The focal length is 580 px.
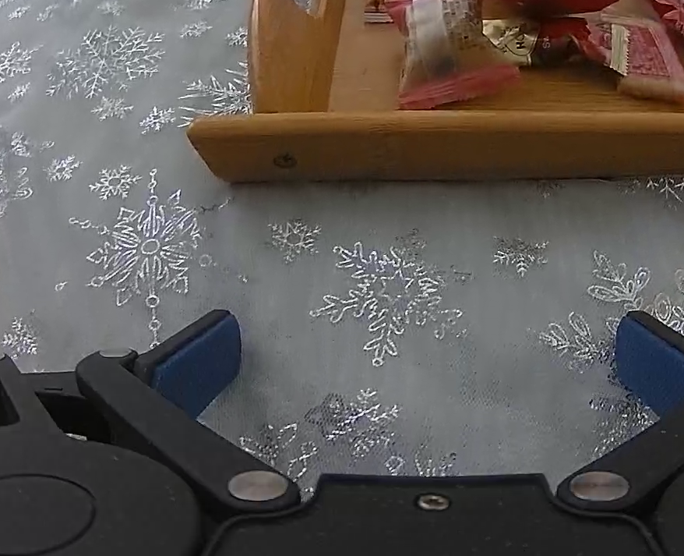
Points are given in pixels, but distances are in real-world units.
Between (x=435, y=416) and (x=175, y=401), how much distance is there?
0.204 feet

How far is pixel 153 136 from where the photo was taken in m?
0.215

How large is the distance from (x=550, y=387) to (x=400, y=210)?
74mm

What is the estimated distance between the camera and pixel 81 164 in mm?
207

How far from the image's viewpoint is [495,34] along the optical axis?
222 mm

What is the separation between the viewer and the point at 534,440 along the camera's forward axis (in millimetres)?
132

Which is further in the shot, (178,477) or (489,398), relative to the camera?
(489,398)

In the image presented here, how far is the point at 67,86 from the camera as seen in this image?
244mm

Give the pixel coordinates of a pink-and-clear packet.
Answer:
(448, 51)

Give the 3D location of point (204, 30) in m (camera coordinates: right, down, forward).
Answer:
(-0.071, -0.118, 0.264)

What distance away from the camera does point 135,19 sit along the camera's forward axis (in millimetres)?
277

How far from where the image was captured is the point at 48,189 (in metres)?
0.199

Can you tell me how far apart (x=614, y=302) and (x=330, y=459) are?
9.1cm

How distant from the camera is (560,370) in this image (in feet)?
0.471

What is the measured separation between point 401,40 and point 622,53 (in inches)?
3.84

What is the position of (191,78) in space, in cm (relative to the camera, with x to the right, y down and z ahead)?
(-6.8, -8.4, 23.9)

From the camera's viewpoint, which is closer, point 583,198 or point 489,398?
point 489,398

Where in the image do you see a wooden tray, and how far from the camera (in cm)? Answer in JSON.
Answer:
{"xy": [591, 148], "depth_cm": 17.4}
